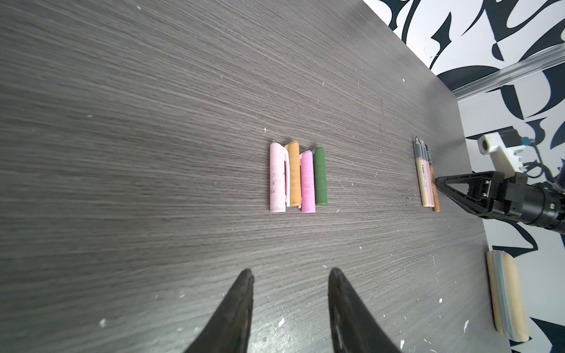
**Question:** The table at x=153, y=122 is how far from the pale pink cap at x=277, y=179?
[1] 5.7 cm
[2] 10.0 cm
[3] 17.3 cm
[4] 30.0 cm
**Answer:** 2

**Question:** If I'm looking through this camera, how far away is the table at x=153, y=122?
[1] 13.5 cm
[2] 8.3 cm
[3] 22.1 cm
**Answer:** 1

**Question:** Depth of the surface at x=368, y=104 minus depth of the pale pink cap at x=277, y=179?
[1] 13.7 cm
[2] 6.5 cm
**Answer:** 1

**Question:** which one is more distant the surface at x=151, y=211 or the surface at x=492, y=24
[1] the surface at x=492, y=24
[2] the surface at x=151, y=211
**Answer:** 1

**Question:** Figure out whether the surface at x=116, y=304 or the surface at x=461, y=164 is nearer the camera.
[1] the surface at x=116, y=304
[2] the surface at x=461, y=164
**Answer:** 1

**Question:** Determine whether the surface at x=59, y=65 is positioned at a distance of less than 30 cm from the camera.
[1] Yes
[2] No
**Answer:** 1

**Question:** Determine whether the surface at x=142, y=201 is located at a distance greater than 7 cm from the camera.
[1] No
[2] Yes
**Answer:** 2

